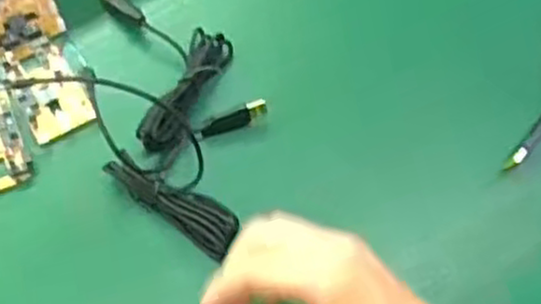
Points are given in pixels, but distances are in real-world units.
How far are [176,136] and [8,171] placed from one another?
4.63 inches

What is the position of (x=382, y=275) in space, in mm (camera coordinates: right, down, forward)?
(56, 63, 393)

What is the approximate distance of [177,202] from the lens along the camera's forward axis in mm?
476

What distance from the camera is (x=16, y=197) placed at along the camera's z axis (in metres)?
0.492

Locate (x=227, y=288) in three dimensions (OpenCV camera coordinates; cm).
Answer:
(-2.3, 7.1, 38.8)

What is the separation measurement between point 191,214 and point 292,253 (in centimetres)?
9.9

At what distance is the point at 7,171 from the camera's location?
0.493m

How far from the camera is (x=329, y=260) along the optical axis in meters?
0.388

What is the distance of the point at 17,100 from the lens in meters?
0.514

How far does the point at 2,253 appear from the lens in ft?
1.575

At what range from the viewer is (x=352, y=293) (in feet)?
1.241

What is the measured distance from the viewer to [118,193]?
1.672 feet

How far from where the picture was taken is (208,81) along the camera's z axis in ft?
1.725

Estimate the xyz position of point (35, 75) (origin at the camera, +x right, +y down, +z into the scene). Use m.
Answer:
(-0.170, -0.056, 0.527)
